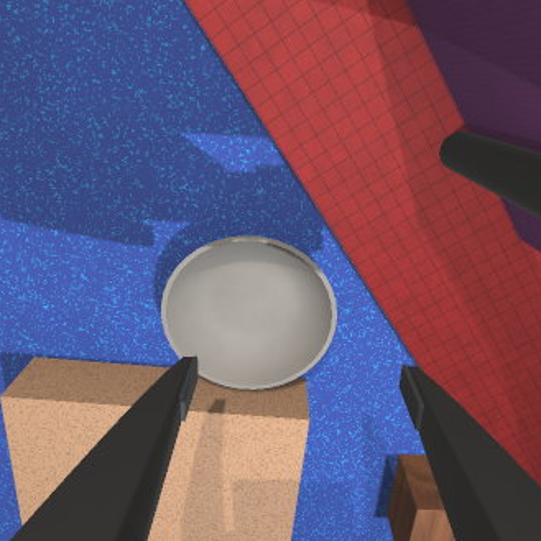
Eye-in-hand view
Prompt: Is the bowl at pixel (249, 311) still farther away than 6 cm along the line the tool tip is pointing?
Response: Yes

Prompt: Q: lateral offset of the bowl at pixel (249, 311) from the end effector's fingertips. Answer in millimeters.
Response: That's 30 mm left.

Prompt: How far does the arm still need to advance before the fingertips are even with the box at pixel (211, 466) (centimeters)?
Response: 6.3 cm more.

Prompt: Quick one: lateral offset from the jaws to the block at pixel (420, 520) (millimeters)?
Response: Estimate: 87 mm right.

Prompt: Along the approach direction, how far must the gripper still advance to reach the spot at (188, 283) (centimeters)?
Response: The spot at (188, 283): 8.8 cm.

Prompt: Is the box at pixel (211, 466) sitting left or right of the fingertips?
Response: The box at pixel (211, 466)? left.

